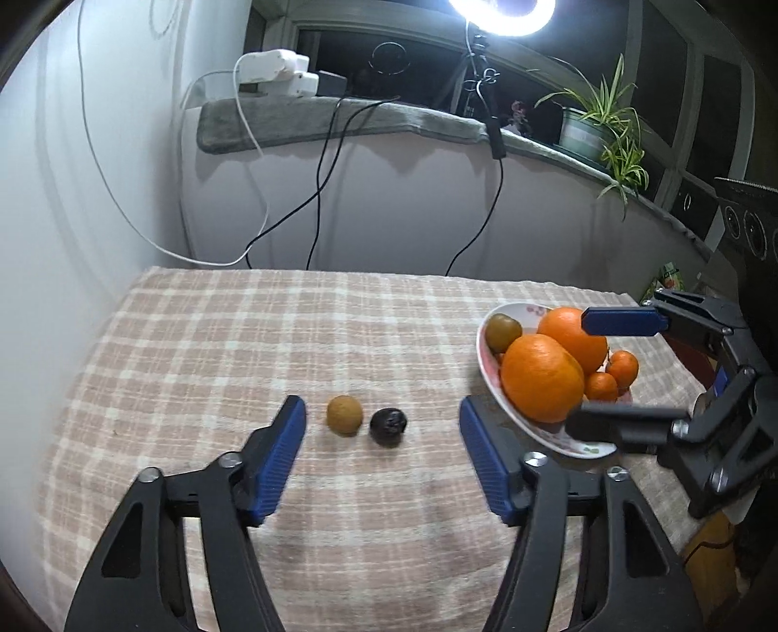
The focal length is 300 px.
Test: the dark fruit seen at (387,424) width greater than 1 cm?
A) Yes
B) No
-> A
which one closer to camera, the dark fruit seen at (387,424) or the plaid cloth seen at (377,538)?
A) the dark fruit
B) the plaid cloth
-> B
